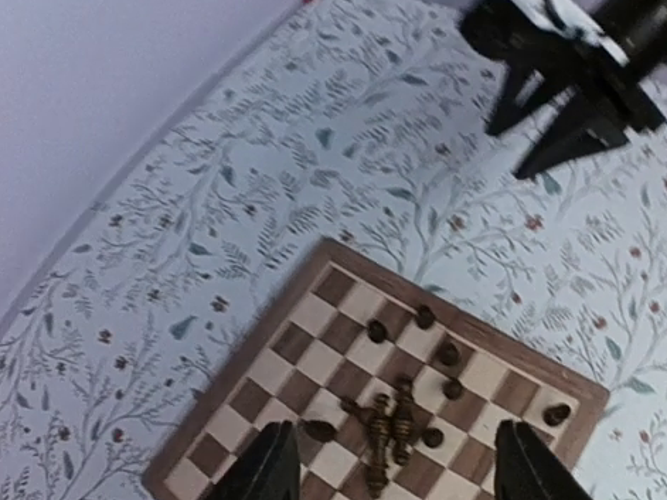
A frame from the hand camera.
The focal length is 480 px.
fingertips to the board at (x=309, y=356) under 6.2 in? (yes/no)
No.

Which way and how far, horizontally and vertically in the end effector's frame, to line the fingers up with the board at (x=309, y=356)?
Left by 2.8 in; down by 7.6 in.

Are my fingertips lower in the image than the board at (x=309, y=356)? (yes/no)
Yes.

